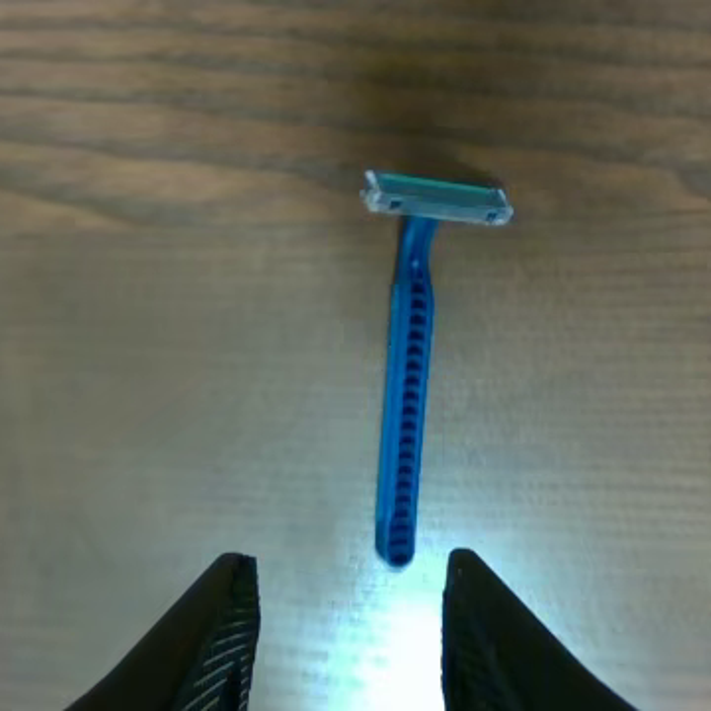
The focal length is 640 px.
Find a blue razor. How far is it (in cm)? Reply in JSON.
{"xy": [427, 200], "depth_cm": 16.8}
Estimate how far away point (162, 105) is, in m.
0.194
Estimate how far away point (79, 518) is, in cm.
21.3
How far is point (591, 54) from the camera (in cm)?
17.9
